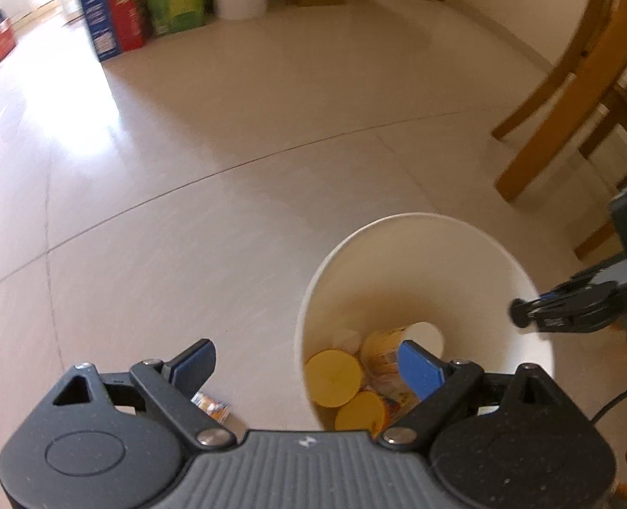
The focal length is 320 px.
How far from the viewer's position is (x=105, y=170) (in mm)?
565

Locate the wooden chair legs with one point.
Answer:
[548,90]

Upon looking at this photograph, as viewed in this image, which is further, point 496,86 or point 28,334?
point 496,86

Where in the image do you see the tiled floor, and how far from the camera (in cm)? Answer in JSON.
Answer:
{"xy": [226, 153], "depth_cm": 58.6}

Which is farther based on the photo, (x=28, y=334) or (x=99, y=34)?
(x=99, y=34)

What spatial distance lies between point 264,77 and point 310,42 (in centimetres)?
25.5

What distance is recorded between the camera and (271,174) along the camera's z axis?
22.48 inches

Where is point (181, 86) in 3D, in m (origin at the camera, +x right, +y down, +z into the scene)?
(-0.339, -0.449, 0.696)

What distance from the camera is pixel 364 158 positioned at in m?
0.592

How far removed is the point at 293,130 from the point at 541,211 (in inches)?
22.50

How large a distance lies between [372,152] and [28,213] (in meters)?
0.793

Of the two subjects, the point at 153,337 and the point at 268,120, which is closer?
the point at 153,337

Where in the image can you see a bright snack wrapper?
[211,408]

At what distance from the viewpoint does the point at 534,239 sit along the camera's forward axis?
52.7cm

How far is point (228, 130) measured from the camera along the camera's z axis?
61.5 cm

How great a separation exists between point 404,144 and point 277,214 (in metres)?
0.312

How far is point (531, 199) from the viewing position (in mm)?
580

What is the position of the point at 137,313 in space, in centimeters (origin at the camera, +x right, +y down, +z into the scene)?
(-28.0, 9.2, 44.3)

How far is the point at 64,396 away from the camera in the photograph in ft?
0.207

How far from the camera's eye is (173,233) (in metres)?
0.512
